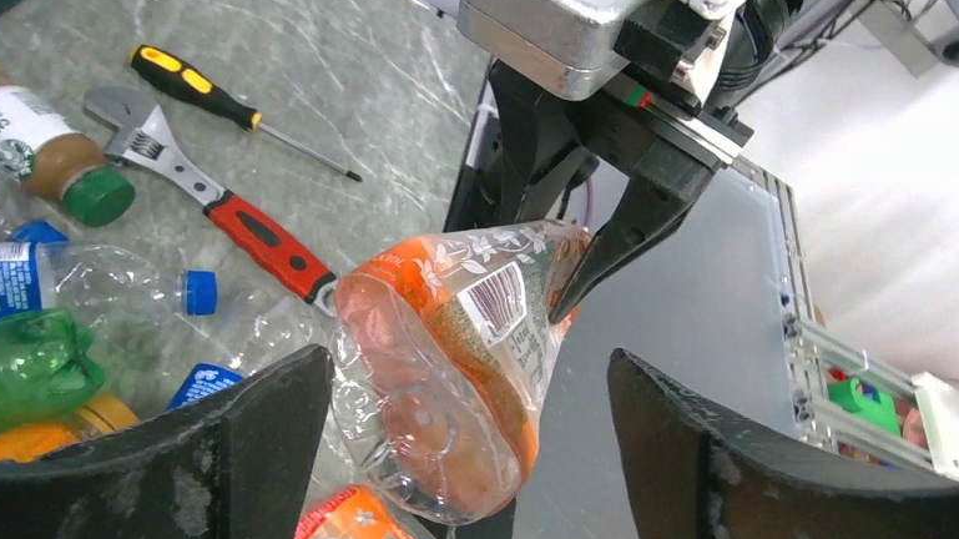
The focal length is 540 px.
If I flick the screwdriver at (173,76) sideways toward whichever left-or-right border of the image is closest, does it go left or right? left
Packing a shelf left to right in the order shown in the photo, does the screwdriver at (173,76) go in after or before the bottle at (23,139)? after
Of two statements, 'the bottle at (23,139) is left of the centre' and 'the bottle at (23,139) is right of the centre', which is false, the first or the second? the second
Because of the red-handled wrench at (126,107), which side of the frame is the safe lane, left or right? right
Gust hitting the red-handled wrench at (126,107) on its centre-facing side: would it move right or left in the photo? left
